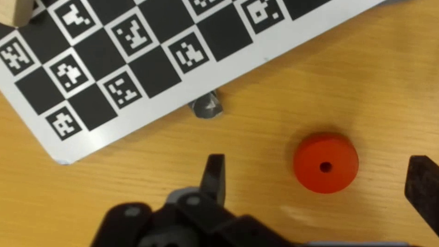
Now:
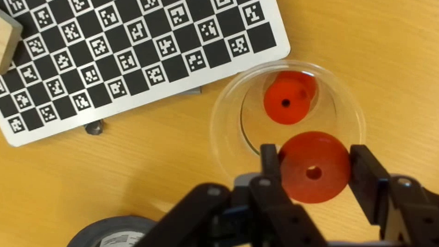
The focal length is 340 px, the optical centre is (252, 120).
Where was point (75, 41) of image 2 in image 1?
out of view
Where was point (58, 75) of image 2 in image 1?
[135, 7]
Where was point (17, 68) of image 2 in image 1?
[49, 9]
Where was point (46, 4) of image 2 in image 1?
out of view
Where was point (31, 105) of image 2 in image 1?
[88, 80]
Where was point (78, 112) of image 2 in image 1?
[183, 77]
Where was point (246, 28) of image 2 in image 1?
out of view
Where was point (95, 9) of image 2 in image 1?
out of view
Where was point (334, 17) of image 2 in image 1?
out of view
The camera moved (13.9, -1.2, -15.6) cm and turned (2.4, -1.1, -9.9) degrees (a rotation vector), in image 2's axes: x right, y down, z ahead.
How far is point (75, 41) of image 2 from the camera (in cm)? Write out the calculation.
Same point in image 1: out of view, so can't triangulate
Depth ≈ 30.4 cm
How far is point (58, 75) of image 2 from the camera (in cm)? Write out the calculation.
Same point in image 1: (135, 7)
Lens distortion: small
Corrected for the turn = (135, 7) rotated by (-2.4, 1.1, 9.9) degrees = (163, 6)
Parallax in x = 163 − 58 = 105 px
Pixels from centre = 163 − 252 = -89 px
Depth = (focal length × move right − pixels from centre × move ahead) / parallax = (340 × 13.9 − (-89) × (-15.6)) / 105 = (4726 − 1388.4) / 105 = 3337.6 / 105 = 31.8 cm
